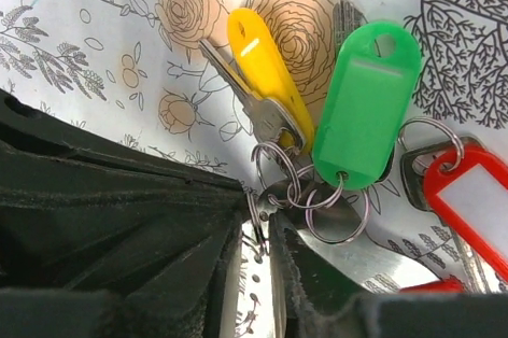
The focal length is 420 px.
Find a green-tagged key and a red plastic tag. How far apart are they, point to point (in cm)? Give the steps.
Green-tagged key: at (379, 56), depth ≈ 11.3 cm
Red plastic tag: at (487, 203), depth ≈ 11.2 cm
Offset across the image ≈ 4.9 cm
Depth offset = 11.3 − 11.2 = 0.1 cm
Straight-line distance = √(offset across the image² + depth offset²) = √(4.9² + 0.1²) = 4.9 cm
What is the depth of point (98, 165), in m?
0.121
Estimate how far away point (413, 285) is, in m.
0.137
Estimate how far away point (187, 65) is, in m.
0.153
